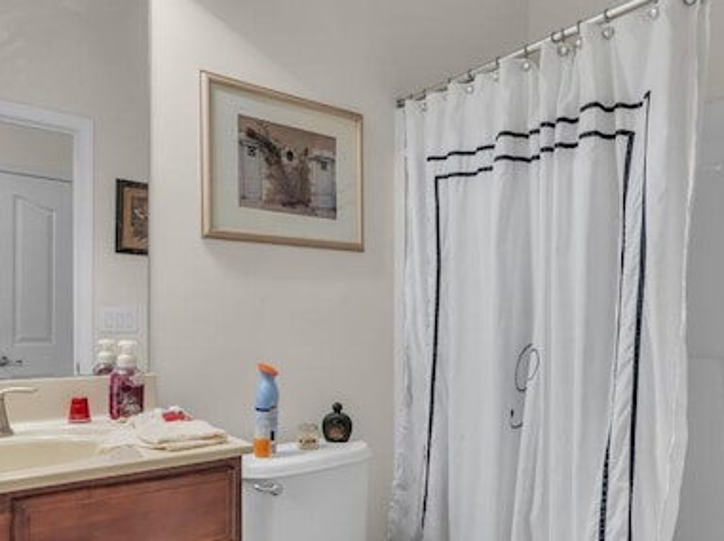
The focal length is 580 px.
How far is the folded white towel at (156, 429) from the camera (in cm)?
114.0
